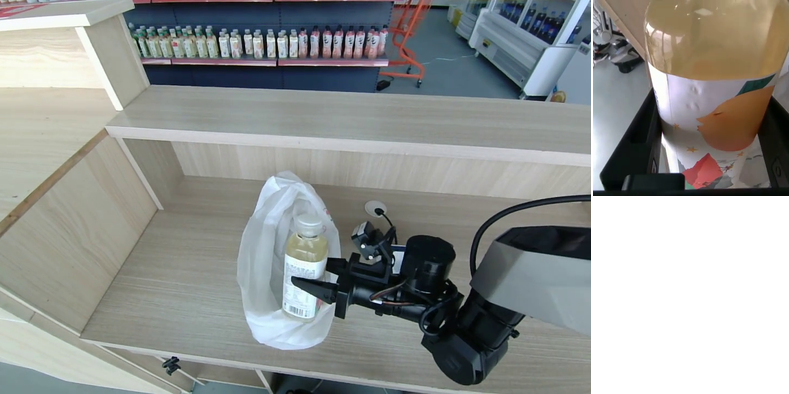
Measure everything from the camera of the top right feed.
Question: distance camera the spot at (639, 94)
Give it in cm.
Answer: 169.1

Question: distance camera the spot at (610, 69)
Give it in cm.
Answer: 232.0

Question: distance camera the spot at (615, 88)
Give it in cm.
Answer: 195.8

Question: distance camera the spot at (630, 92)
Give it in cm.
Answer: 178.0

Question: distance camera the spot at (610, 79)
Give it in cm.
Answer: 214.7

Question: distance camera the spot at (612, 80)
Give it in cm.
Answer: 210.6

